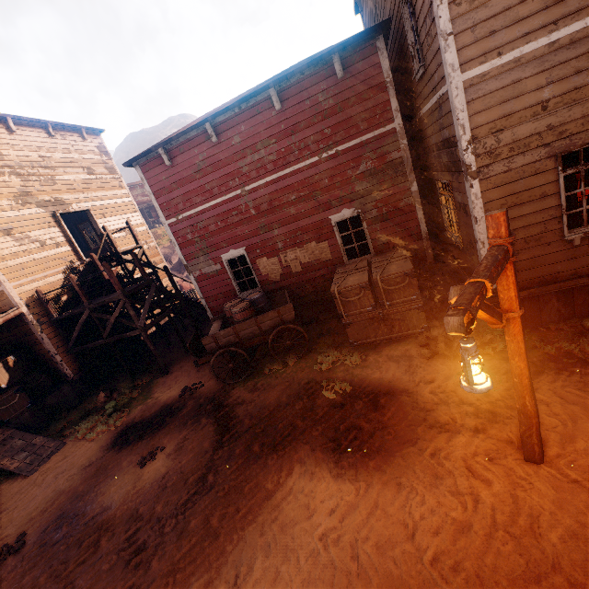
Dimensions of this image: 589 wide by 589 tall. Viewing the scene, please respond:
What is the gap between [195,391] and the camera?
9.05 metres

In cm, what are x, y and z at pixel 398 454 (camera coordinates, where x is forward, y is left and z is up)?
(471, -167, -255)

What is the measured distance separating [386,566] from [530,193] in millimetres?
6143

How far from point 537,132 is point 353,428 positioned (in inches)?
236

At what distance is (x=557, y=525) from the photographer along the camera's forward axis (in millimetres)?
3248

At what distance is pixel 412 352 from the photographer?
6973 mm

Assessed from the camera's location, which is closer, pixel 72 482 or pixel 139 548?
pixel 139 548

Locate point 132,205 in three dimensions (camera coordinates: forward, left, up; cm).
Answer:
(1669, 920, 503)

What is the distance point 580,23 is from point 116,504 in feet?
37.4

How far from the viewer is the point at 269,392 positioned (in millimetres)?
7586

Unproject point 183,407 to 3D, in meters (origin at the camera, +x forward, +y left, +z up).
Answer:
(8.47, 3.19, -3.24)

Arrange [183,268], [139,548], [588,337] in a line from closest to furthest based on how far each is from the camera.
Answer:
[139,548], [588,337], [183,268]

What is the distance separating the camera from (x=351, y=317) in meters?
7.76

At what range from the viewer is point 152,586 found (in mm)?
4199

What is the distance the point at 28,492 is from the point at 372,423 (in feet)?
28.6

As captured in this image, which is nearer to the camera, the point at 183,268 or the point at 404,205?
the point at 404,205

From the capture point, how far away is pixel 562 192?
5.09 metres

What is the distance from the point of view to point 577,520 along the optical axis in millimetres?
3230

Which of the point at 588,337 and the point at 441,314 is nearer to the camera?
the point at 588,337

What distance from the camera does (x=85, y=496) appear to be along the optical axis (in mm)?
6473

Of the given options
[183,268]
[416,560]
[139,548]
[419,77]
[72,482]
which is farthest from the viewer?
[183,268]

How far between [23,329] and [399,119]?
14.5 m

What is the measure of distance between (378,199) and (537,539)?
7566mm
